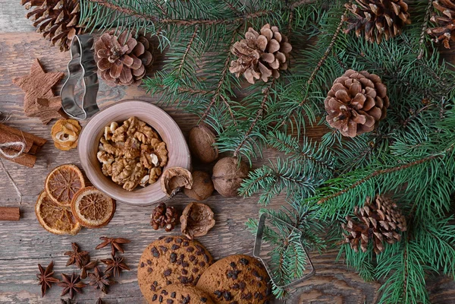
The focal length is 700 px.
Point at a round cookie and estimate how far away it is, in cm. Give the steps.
Position in the image: (171, 264)
Edges: (137, 277), (206, 250)
Size in pixels = √((206 - 137)² + (277 - 250)²) = 74 px
Physical size ≈ 8.2 cm
Distance = focal length · physical size / size in pixels = 700 · 8.2 / 74 = 77.6 cm
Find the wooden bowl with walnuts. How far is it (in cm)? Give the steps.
Position in the image: (132, 151)
Edges: (79, 153), (188, 149)
Size in pixels = √((188 - 79)² + (153 - 149)²) = 109 px
Physical size ≈ 11.9 cm
Distance = focal length · physical size / size in pixels = 700 · 11.9 / 109 = 76.4 cm
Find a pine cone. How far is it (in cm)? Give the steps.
Position in the image: (356, 102)
Edges: (337, 128), (376, 75)
Size in pixels = √((376 - 337)² + (128 - 75)²) = 66 px
Physical size ≈ 6.3 cm
Distance = focal length · physical size / size in pixels = 700 · 6.3 / 66 = 66.8 cm
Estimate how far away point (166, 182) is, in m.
0.750
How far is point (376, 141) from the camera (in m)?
0.738
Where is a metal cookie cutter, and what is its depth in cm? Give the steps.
Position in the image: (83, 73)
Edges: (79, 118), (83, 34)
Size in pixels = √((83 - 79)² + (118 - 34)²) = 84 px
Physical size ≈ 9.3 cm
Distance = focal length · physical size / size in pixels = 700 · 9.3 / 84 = 77.5 cm
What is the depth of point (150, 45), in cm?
78.2
